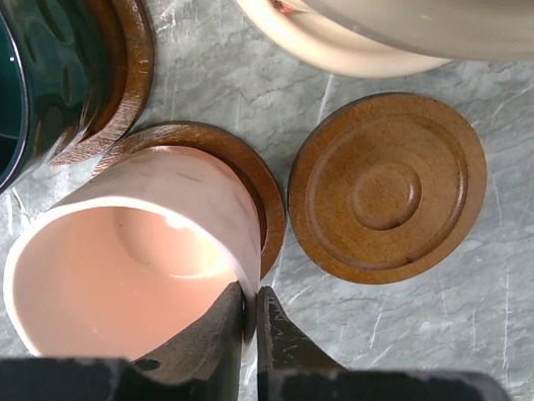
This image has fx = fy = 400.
In the wrist camera image, does the mug at <130, 258> need to be moved right or left to be at the brown saucer at <388, 181>? Answer: right
After a forward step of 4 centimeters, would the gripper's fingertips sit beyond the brown saucer at <388, 181>? Reply YES or NO. Answer: NO
If the mug at <130, 258> is your reference, is the brown saucer at <388, 181> up or down in this image? Answer: up
